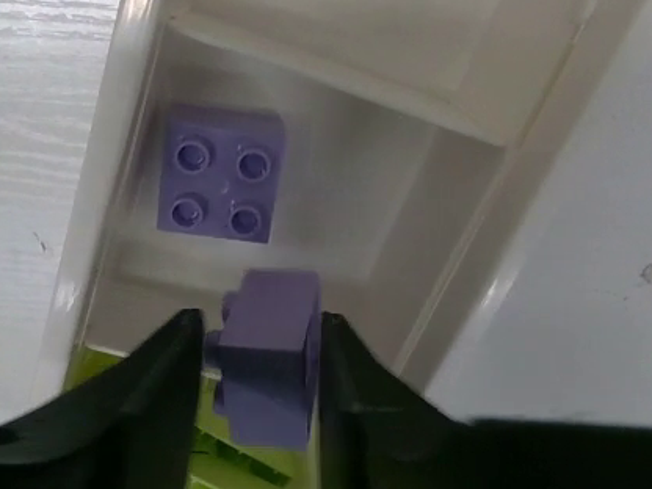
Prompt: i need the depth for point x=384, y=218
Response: ~0.201 m.

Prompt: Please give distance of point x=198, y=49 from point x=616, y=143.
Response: ~0.134 m.

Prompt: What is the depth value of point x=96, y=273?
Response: ~0.153 m.

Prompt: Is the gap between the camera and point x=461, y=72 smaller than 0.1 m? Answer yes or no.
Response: No.

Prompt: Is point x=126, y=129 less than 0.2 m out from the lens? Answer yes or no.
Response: Yes.

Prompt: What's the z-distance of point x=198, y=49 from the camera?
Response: ~0.169 m.

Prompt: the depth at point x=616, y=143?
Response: ~0.203 m.

